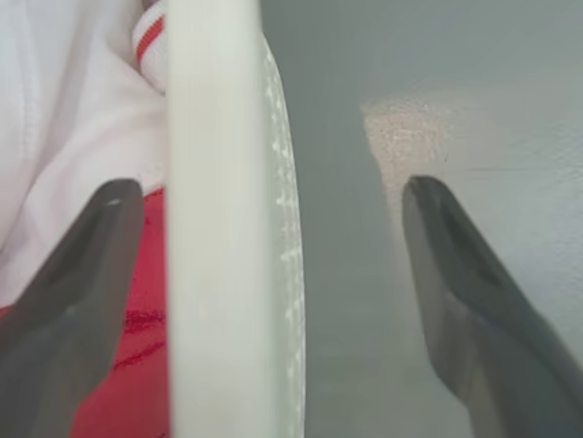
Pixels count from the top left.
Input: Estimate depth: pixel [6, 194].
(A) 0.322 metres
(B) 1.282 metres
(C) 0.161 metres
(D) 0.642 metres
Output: C
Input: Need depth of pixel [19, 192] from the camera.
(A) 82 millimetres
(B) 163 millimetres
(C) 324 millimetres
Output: B
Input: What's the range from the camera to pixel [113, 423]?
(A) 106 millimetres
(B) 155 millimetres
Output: B
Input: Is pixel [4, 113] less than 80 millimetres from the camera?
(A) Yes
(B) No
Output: B
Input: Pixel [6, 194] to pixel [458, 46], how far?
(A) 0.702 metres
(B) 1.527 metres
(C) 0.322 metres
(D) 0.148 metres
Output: D
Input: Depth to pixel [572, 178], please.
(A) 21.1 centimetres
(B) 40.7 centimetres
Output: A
